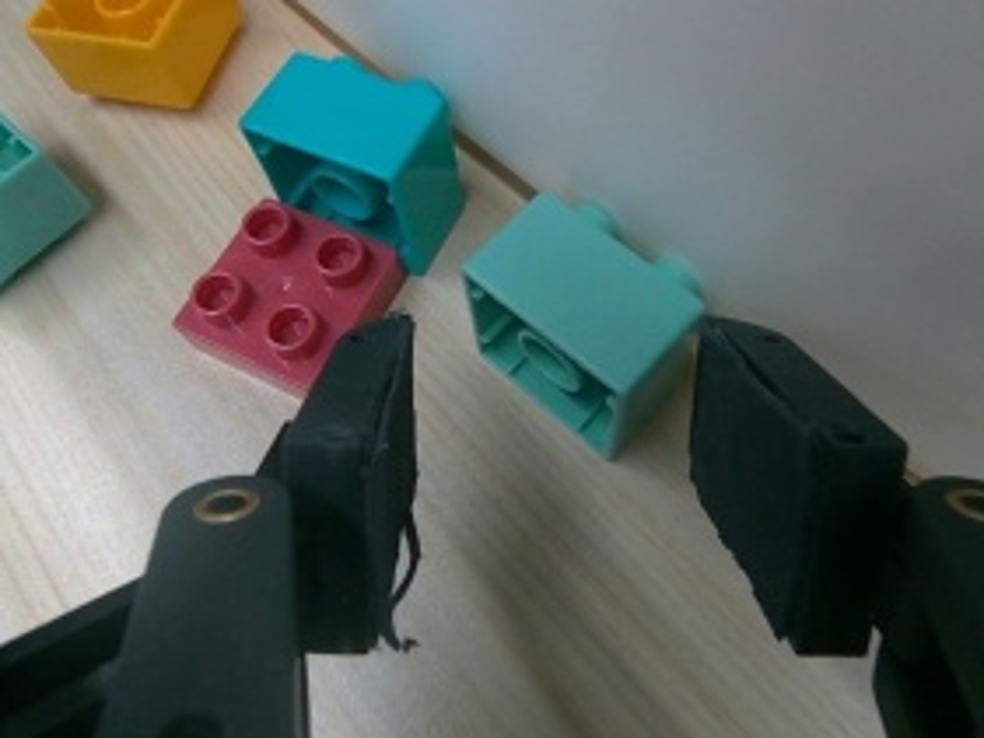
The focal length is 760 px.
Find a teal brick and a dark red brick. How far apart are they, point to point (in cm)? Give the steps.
Teal brick: pixel (355, 152), depth ≈ 12.6 cm
Dark red brick: pixel (288, 295), depth ≈ 14.0 cm
Difference across the image ≈ 2.7 cm
Depth difference = 14.0 − 12.6 = 1.4 cm
Total distance = √(difference across the image² + depth difference²) = √(2.7² + 1.4²) = 3.0 cm
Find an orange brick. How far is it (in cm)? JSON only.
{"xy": [134, 12], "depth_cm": 16.1}
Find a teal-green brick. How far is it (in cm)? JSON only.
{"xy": [579, 327], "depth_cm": 10.8}
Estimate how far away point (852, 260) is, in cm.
8.8
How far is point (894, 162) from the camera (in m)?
0.073
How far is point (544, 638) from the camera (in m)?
0.119
